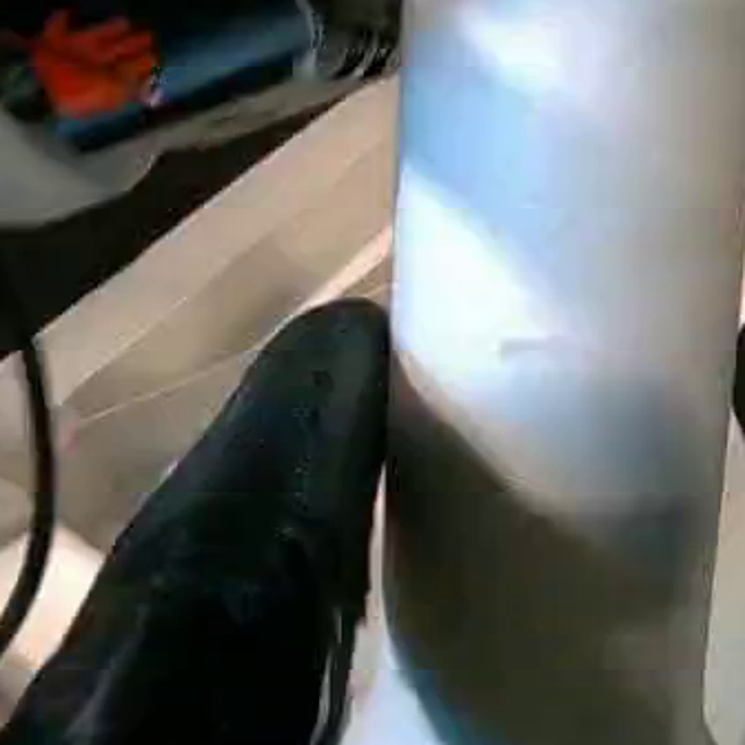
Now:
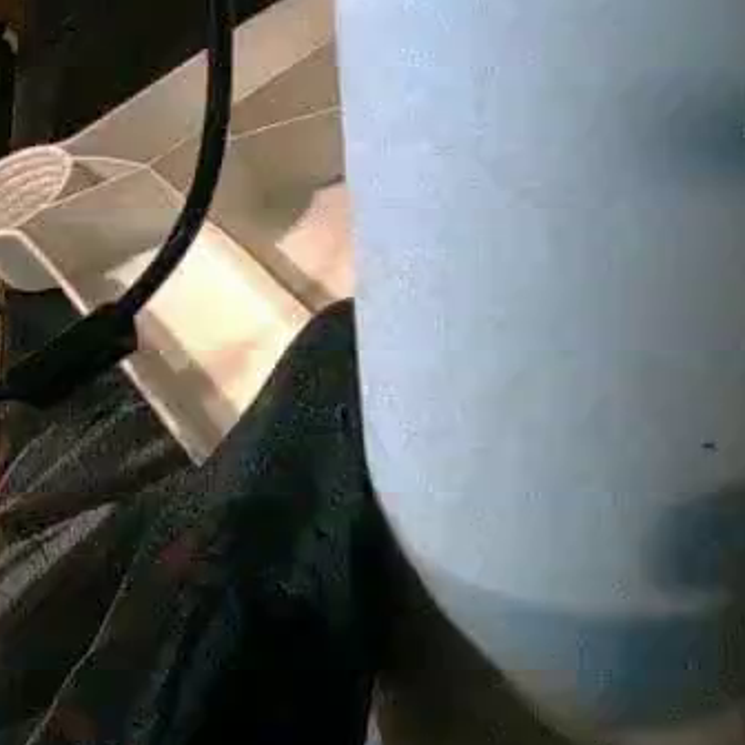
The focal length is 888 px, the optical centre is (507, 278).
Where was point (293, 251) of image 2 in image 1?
hidden
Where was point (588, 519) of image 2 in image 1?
out of view
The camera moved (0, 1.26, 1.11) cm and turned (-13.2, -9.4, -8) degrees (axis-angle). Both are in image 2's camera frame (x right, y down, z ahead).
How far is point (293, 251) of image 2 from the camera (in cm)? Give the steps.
Match in image 1: hidden, so can't triangulate
Depth ≈ 34.8 cm
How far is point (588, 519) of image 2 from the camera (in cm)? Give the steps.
Match in image 1: out of view, so can't triangulate
Depth ≈ 6.3 cm
